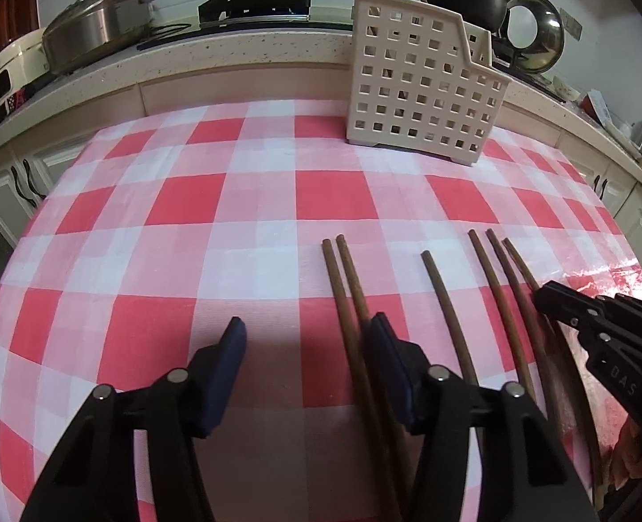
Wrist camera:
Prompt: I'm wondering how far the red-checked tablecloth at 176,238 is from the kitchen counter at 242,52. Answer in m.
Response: 0.237m

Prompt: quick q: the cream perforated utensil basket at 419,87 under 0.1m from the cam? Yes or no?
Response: no

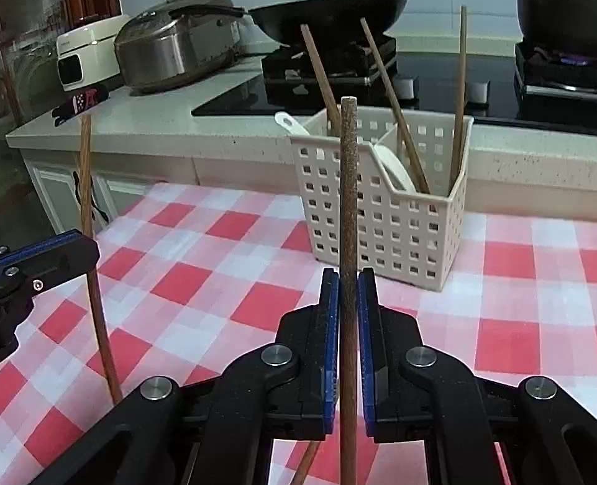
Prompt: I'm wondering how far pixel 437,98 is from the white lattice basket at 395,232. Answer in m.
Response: 0.280m

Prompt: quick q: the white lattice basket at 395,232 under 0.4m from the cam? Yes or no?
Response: yes

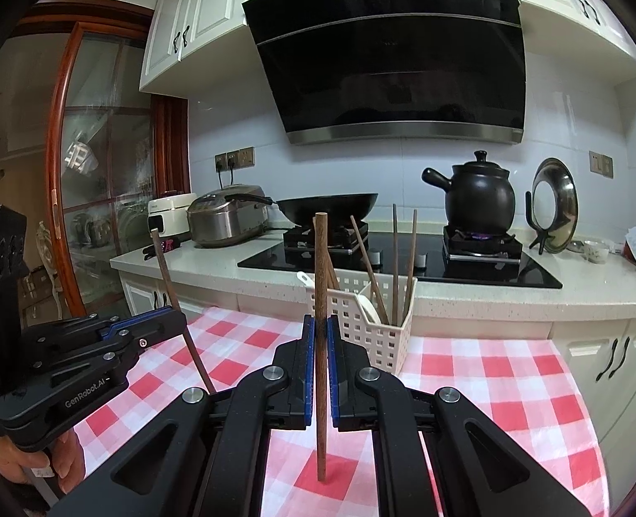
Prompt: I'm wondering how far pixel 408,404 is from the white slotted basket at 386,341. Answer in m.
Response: 0.282m

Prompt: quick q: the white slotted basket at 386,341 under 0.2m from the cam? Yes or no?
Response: no

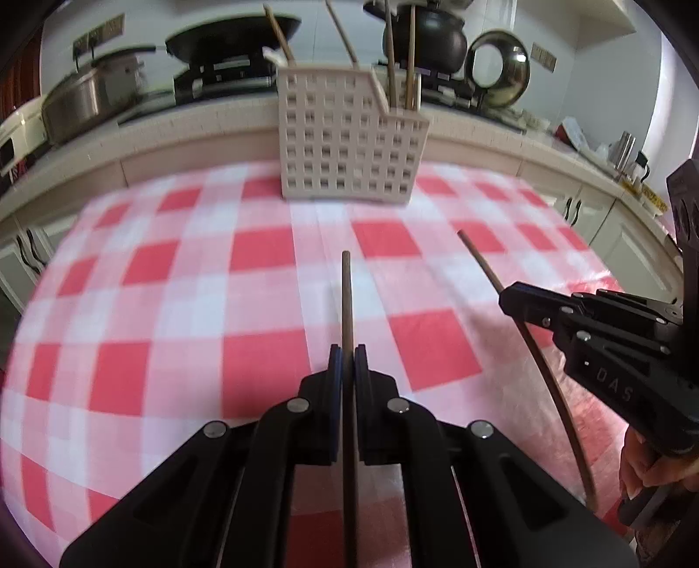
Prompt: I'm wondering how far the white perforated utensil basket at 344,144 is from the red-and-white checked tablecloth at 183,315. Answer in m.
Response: 0.205m

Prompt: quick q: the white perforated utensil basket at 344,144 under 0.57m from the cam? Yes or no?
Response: yes

